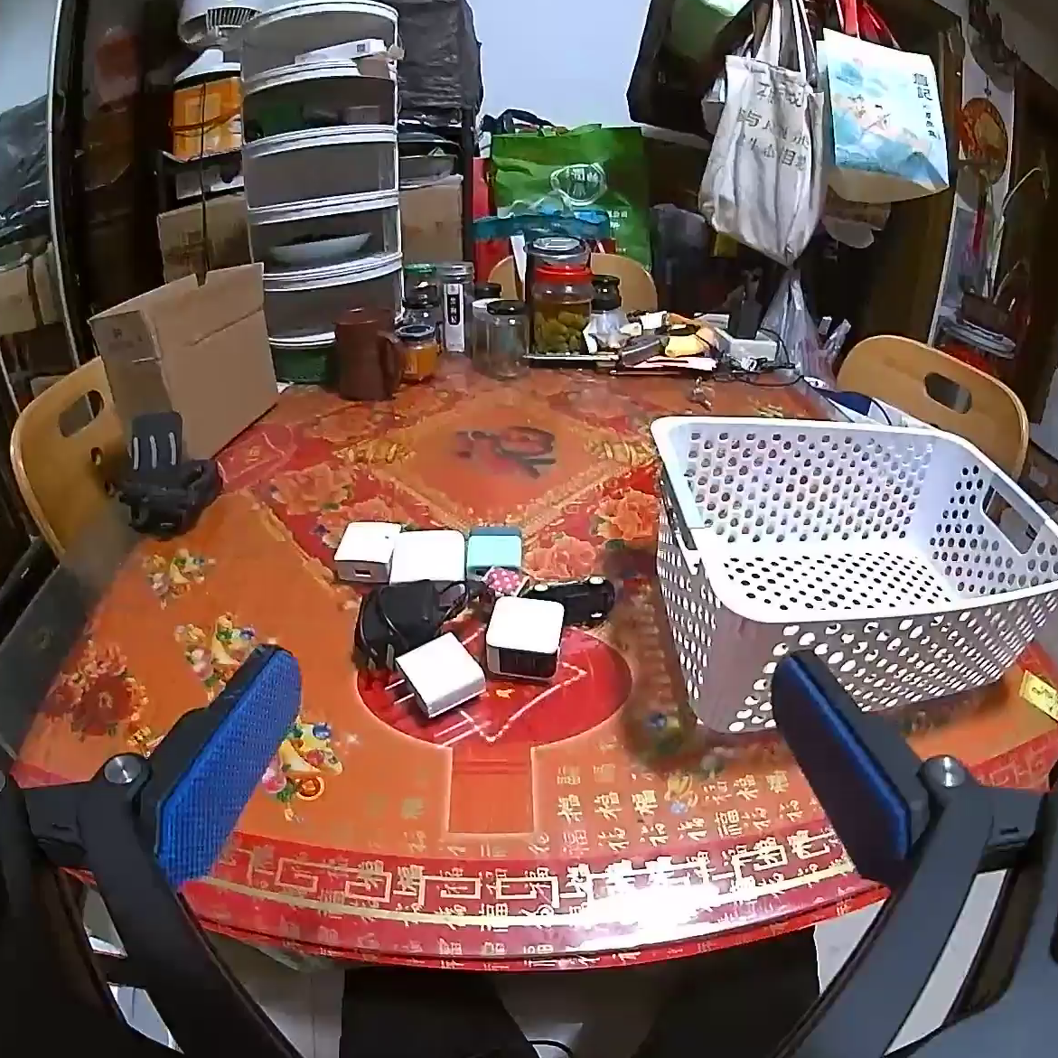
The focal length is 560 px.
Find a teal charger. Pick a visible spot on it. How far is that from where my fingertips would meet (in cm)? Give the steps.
Where the fingertips would meet: at (533, 633), depth: about 13.1 cm
Teal charger: at (495, 550), depth: about 42.4 cm
Ahead = object depth - fingertip depth = 42.4 - 13.1 = 29.3 cm
Right of the fingertips: about -2.9 cm
Down from the fingertips: about 1.3 cm
Total distance = sqrt(ahead^2 + right^2 + down^2) = sqrt(29.3^2 + (-2.9)^2 + 1.3^2) = 29.5 cm
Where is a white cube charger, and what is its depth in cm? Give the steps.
Pixel: (522, 636)
Opposite edges: (517, 680), (529, 598)
Span in the image = sqrt((529 - 517)^2 + (680 - 598)^2) = 83 px
True span: about 5.5 cm
Depth = focal length * true span / span in the image = 560 * 5.5 / 83 = 37.1 cm
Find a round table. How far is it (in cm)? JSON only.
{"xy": [407, 824], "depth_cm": 26.4}
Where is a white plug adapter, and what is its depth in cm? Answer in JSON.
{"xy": [439, 675], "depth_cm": 32.4}
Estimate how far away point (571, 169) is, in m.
1.18
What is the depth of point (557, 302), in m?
0.82
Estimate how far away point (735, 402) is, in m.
0.76
